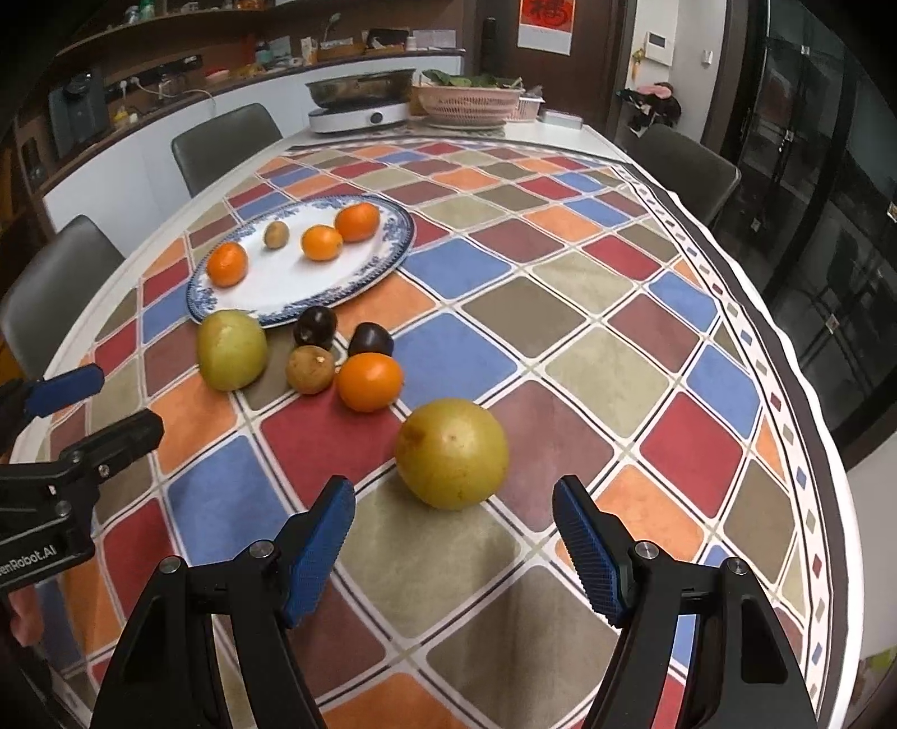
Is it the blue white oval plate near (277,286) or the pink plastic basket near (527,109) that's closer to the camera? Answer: The blue white oval plate
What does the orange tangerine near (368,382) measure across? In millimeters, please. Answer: 35 millimeters
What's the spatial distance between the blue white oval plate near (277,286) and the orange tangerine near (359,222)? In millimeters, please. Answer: 87 millimeters
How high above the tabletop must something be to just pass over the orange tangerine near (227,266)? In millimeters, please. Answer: 35 millimeters
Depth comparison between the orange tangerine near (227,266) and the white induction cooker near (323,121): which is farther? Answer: The white induction cooker
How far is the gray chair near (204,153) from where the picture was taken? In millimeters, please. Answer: 550 millimeters
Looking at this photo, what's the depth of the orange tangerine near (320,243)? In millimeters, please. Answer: 248 millimeters
